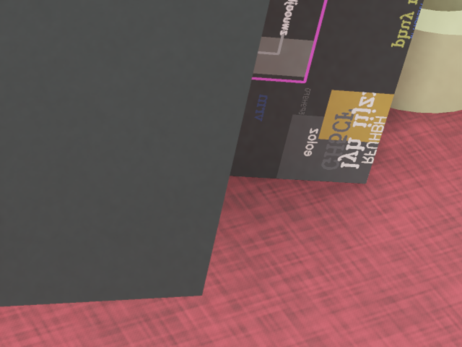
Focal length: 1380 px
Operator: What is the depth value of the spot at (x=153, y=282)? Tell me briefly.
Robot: 44.5 cm, roughly.
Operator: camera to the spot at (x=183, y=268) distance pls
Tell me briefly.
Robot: 44.4 cm from the camera.
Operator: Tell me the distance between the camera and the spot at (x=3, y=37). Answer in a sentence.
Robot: It's roughly 36.7 cm from the lens.
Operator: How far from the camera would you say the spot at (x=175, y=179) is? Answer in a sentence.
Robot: I'd estimate 41.7 cm.
